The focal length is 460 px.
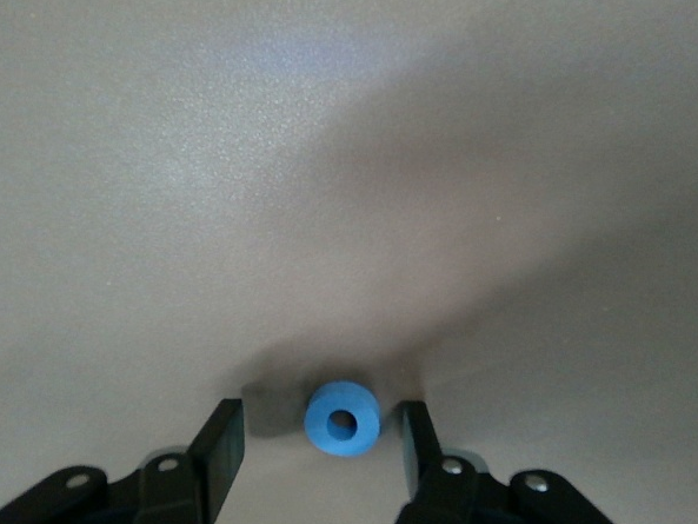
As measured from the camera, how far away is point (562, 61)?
0.12 meters

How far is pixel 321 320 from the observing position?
0.15m

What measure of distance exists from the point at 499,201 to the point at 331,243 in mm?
52

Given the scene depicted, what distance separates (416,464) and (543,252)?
2.80 inches

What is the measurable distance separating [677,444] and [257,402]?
0.461 feet

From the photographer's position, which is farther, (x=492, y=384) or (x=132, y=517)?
(x=492, y=384)

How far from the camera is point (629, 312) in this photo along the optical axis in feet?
0.45

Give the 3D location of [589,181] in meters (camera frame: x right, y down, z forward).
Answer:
(0.068, -0.023, 0.128)

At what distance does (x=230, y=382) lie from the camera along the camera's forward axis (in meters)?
0.16

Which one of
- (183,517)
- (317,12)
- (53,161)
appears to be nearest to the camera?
(183,517)

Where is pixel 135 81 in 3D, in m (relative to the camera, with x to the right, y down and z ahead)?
(-0.064, -0.054, 0.136)

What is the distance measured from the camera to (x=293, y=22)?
0.13 meters

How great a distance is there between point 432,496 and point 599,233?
87 mm

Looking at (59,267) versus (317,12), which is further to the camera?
(59,267)

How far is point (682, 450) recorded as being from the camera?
146 millimetres

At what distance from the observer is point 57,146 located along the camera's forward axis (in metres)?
0.14

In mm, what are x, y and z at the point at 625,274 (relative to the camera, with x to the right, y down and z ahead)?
(82, 4, 133)

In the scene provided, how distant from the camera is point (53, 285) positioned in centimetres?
15.9

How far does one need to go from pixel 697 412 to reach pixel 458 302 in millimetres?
84

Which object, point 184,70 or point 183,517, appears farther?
point 184,70

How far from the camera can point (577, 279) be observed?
135 millimetres

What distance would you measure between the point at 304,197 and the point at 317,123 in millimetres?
22

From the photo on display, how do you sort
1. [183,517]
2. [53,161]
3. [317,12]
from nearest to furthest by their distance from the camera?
1. [183,517]
2. [317,12]
3. [53,161]
